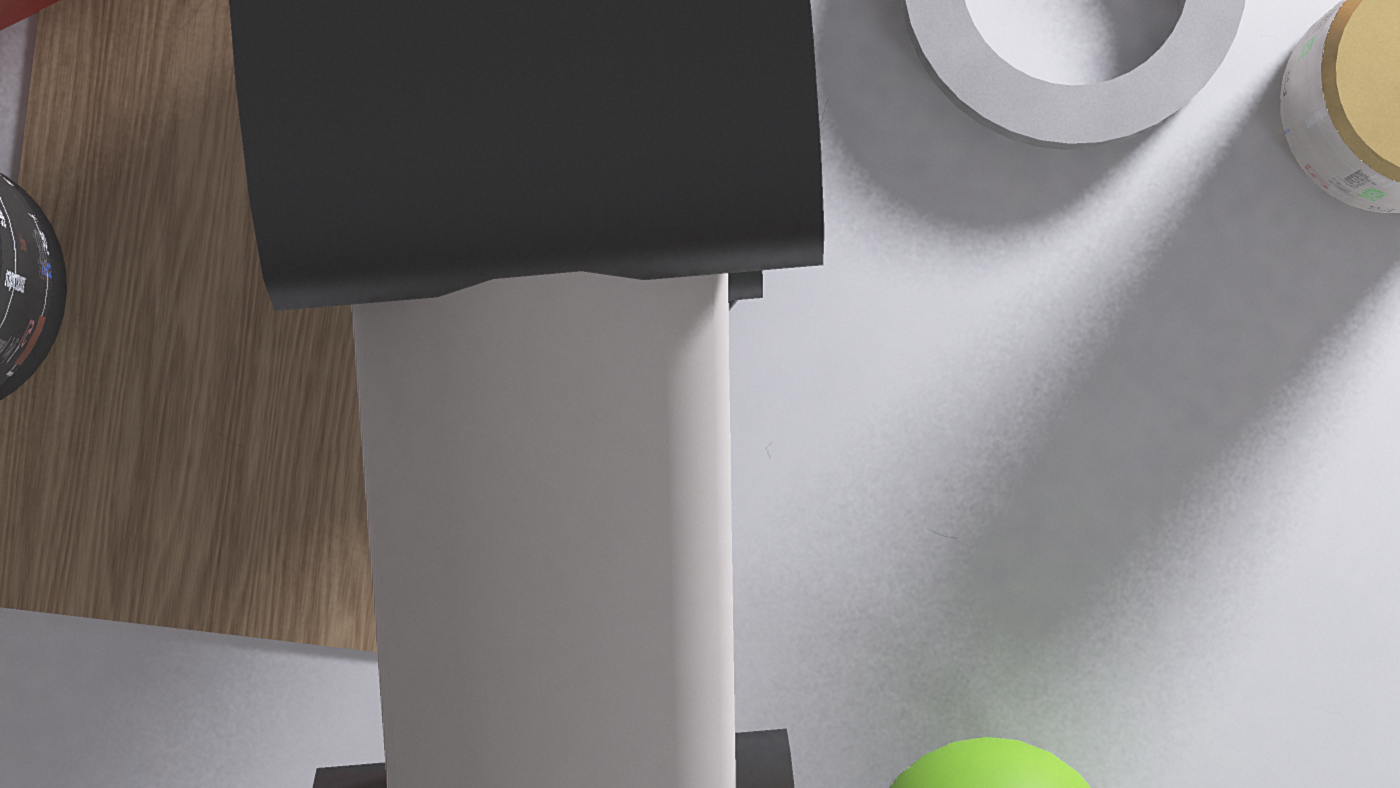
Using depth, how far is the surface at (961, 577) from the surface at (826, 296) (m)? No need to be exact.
~0.1 m.
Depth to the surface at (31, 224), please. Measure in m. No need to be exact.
~1.5 m.
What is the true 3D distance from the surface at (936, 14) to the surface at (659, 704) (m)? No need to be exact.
~0.6 m.
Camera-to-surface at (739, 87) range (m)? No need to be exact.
~0.9 m.
